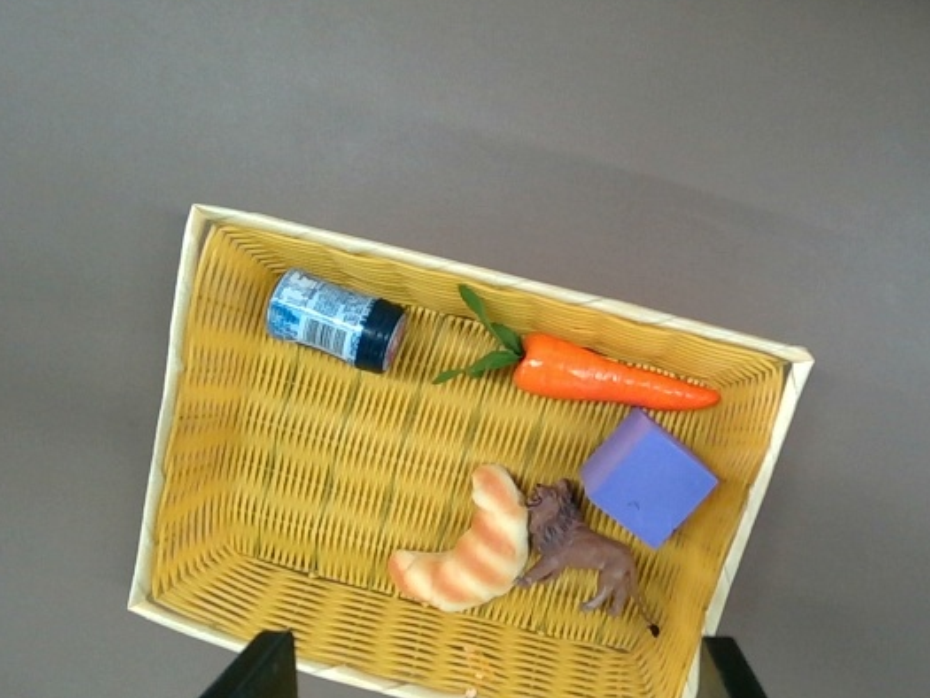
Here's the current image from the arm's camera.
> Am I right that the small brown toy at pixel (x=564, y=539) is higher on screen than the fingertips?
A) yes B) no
A
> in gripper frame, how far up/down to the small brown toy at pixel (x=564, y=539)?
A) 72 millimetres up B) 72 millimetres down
B
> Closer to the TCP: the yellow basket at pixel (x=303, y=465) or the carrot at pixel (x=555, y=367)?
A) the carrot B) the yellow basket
A
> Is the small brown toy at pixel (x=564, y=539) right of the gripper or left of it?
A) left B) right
B
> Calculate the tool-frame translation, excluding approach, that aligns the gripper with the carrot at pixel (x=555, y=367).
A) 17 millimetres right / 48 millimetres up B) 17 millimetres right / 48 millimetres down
A
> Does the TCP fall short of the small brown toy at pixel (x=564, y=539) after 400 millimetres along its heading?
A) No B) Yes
A
